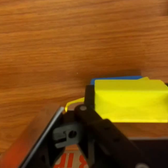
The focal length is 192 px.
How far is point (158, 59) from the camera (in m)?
0.22
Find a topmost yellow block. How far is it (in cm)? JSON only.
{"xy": [132, 102], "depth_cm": 15.3}
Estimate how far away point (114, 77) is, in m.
0.23
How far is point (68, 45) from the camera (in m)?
0.22
